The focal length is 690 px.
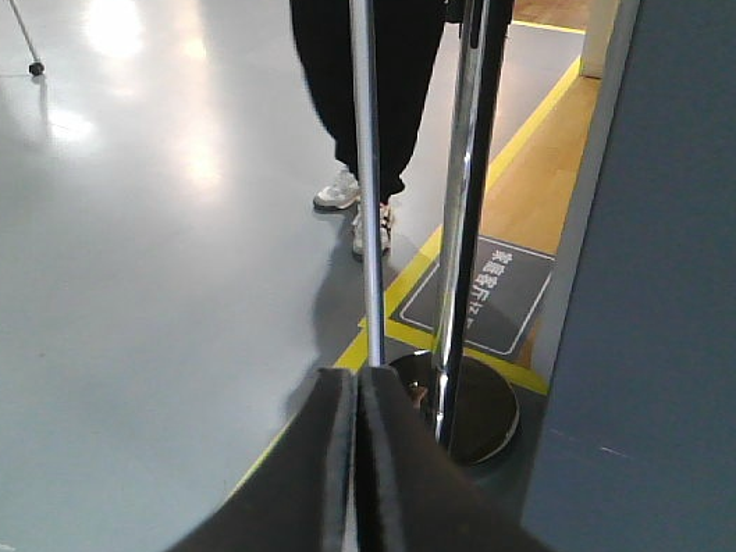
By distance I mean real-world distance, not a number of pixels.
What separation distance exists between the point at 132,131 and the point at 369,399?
99.90 inches

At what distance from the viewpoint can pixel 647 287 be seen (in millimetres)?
567

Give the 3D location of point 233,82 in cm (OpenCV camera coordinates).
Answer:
(-55.6, -79.8, 279.5)

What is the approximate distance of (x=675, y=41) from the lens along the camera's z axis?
1.494ft

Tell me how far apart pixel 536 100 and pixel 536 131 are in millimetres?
319

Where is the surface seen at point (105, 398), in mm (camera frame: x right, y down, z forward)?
(-539, 251, 1417)

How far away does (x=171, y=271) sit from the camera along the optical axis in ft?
5.752

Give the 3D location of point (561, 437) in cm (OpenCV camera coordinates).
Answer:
(19.5, 16.3, 70.6)

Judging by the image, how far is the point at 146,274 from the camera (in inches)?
68.62

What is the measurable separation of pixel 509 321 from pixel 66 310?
1.050m

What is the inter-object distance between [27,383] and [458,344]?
0.902 meters

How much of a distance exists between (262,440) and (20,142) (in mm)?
1645

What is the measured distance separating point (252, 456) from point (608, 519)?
29.29 inches

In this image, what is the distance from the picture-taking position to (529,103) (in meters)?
2.713

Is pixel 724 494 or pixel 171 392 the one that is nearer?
pixel 724 494

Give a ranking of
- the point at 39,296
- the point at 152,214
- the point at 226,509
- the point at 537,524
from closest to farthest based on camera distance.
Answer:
the point at 226,509 < the point at 537,524 < the point at 39,296 < the point at 152,214

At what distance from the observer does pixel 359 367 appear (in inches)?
57.50

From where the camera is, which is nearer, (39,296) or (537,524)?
(537,524)

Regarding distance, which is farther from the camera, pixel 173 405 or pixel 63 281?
pixel 63 281

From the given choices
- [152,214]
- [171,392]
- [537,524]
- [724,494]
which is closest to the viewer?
[724,494]

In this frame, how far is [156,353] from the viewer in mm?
1518

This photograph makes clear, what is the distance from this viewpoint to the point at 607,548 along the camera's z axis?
0.759 metres

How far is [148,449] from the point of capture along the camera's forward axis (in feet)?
4.318
